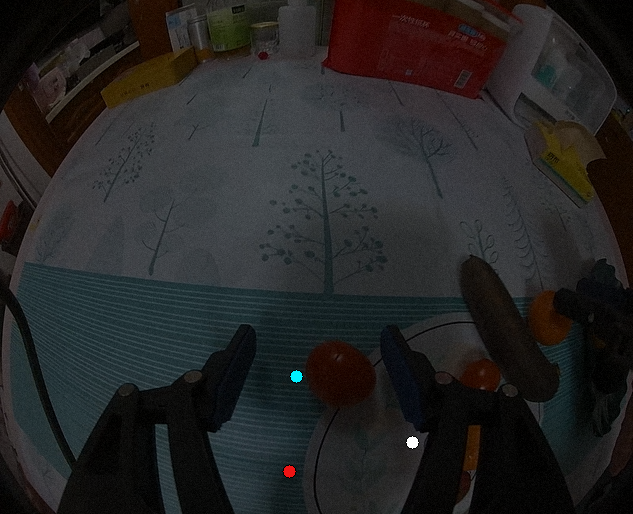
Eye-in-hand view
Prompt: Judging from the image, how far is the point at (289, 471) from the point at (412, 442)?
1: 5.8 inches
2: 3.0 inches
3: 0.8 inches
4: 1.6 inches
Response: 2

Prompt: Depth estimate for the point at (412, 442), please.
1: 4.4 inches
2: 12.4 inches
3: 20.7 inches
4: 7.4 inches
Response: 1

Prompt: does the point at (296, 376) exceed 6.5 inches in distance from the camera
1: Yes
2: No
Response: 2

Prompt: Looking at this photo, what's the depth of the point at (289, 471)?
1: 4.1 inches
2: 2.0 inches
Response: 1

